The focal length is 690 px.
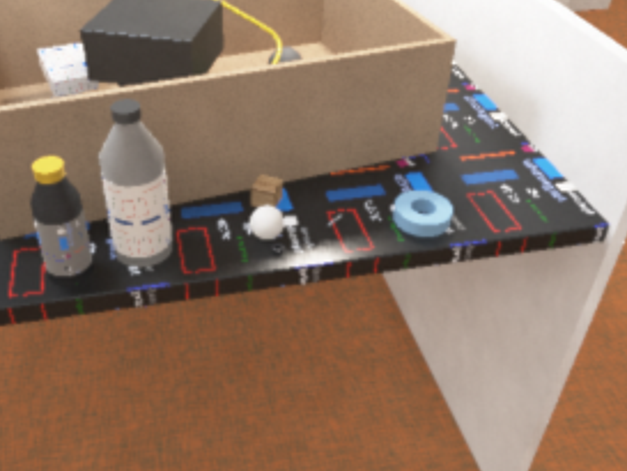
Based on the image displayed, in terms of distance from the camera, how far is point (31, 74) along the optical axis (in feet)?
3.56

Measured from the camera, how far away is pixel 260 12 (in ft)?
3.88

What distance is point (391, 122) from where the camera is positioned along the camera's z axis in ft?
3.08

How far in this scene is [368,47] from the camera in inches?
43.33

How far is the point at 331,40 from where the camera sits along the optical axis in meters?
1.22

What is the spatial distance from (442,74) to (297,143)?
21.4 cm

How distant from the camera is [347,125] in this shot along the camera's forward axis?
0.91m

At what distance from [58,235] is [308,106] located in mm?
346

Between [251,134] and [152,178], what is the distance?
18.0cm

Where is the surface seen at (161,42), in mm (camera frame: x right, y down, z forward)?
(-199, -254, 882)

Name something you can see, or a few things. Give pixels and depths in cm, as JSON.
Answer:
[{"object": "bottle", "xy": [136, 189], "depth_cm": 71.4}, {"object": "box", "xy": [152, 37], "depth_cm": 88.0}]

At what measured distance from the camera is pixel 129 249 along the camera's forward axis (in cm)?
76.6

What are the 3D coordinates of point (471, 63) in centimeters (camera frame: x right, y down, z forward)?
(26.4, -29.1, 117.1)

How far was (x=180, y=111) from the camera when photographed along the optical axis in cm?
79.6

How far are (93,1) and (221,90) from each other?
0.40 metres
